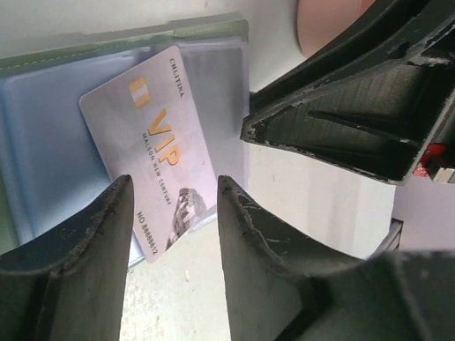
[request] need to line the fingers up with the silvery credit card @ (138,110), which way, left or right?
[reply] Left
[request] How much reach is still needed along the approach axis to get level with the silvery credit card @ (138,110)?
[reply] 26 mm
